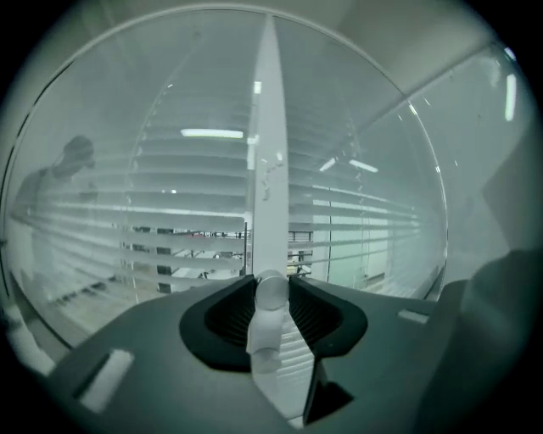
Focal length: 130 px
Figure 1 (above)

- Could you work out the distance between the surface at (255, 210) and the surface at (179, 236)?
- 80 mm
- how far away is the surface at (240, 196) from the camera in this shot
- 125 mm
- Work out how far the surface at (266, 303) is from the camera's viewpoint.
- 93 mm
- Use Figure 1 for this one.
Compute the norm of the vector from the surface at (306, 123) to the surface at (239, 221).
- 181 mm
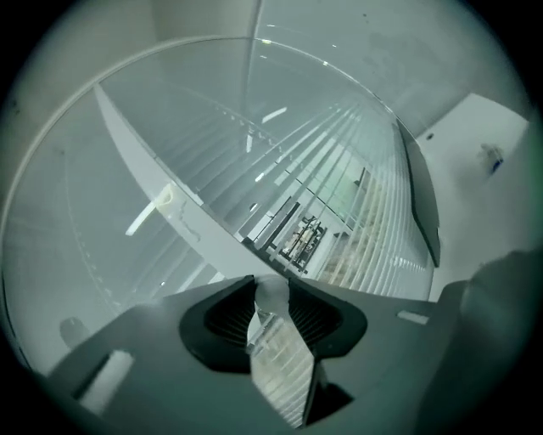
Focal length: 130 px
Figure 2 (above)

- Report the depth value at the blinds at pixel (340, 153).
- 229 mm
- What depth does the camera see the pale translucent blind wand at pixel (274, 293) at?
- 97 mm
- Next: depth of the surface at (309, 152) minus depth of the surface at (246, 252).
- 101 mm
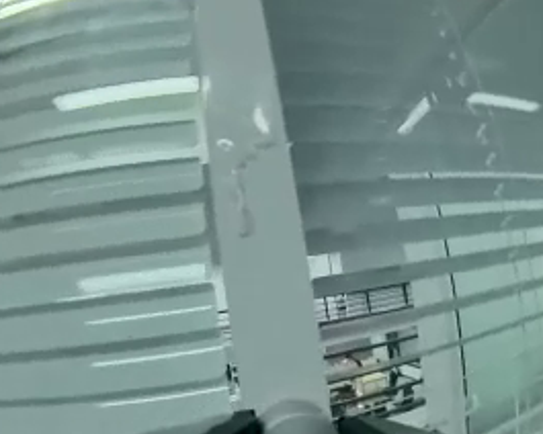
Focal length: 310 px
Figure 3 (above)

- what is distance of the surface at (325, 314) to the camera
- 134 mm
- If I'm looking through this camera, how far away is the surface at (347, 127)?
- 168 mm
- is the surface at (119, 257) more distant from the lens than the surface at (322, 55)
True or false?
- false
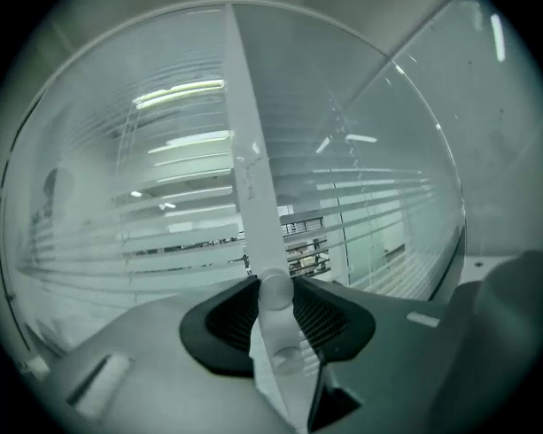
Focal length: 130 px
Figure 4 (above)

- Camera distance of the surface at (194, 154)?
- 128 mm
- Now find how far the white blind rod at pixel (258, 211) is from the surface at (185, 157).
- 104 mm
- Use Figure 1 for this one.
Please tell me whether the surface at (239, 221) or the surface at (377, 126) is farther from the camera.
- the surface at (377, 126)
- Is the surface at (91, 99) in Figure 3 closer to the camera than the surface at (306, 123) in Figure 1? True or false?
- true
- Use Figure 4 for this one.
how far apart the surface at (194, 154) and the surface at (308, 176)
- 135 mm
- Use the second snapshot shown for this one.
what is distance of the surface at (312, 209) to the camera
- 172 mm
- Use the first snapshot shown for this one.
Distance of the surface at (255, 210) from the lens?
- 108 mm
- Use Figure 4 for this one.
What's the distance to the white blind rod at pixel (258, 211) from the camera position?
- 110 mm
